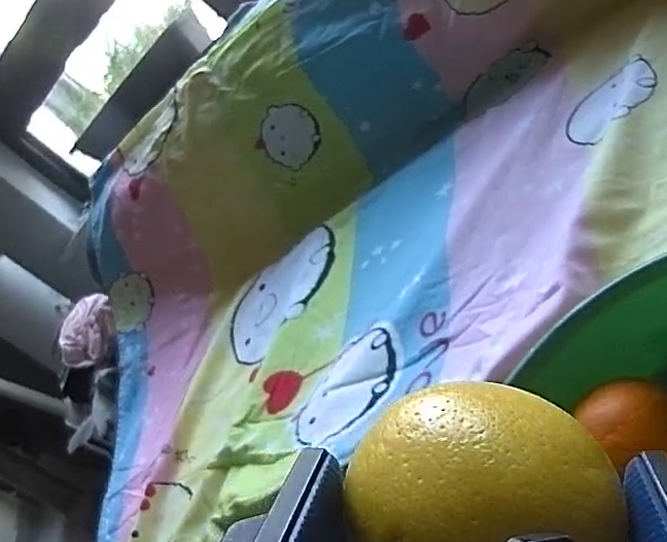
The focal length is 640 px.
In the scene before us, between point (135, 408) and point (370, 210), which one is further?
point (135, 408)

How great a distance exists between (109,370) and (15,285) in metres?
0.545

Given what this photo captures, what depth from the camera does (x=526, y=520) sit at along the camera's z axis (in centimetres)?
9.7

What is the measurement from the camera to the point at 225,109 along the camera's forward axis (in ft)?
2.320

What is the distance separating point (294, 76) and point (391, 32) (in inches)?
4.69

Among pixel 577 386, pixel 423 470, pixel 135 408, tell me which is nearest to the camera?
pixel 423 470

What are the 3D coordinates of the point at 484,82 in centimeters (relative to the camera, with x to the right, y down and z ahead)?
(13.7, -18.0, 57.3)

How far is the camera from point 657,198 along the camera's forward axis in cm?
33.6

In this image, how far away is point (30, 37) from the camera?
1.327 metres

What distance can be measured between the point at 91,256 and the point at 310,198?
383mm

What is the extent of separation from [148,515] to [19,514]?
229.7 centimetres

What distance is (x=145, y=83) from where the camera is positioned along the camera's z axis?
56.93 inches

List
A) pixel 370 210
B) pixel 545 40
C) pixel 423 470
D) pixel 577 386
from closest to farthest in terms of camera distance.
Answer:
pixel 423 470
pixel 577 386
pixel 545 40
pixel 370 210

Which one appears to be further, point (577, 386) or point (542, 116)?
point (542, 116)

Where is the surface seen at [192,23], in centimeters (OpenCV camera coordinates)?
(-34.1, -55.6, 135.6)

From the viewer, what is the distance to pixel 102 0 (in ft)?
4.149

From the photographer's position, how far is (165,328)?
800mm

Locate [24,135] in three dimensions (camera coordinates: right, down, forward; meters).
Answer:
(-0.815, -0.345, 1.485)

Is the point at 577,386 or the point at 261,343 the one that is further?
the point at 261,343

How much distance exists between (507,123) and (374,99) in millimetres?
175

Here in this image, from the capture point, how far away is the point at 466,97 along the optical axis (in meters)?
0.590

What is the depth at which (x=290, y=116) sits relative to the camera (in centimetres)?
67.6

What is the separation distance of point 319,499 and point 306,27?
0.606 metres
